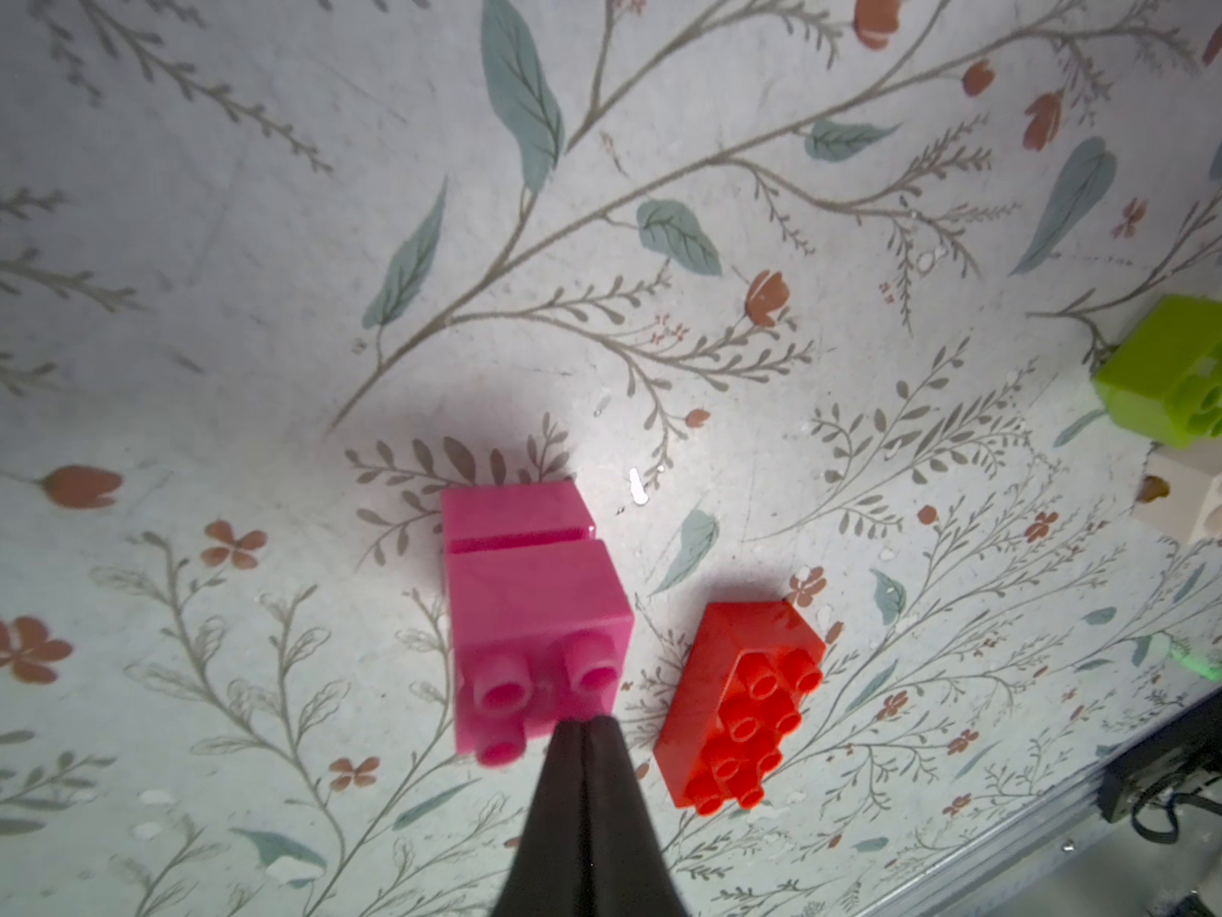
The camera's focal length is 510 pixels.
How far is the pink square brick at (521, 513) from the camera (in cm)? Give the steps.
Physical size ~ 3.0 cm
Edge pixels: (442, 522), (586, 507)
Apparent size = sqrt((586 - 442)**2 + (522 - 507)**2) = 145 px
Depth = focal length * physical size / apparent size = 510 * 3.0 / 145 = 10.6 cm
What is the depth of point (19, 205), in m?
0.08
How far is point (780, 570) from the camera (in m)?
0.15
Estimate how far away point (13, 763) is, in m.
0.11
